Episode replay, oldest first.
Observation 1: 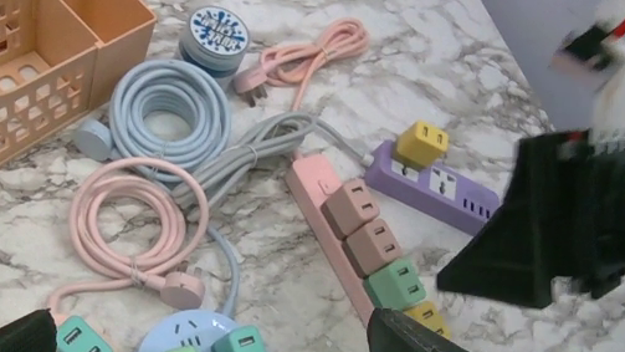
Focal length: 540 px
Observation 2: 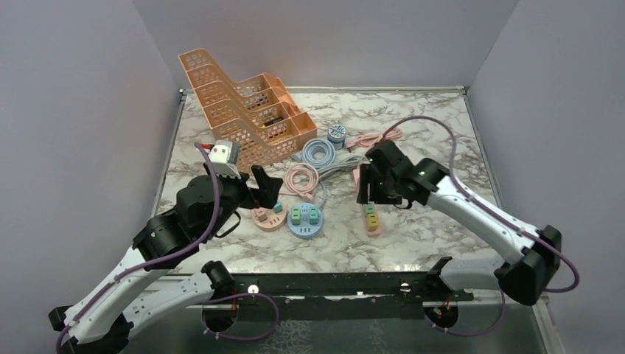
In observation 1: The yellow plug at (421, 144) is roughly 2.0 inches across.
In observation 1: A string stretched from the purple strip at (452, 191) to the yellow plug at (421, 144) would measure 3.1 inches.
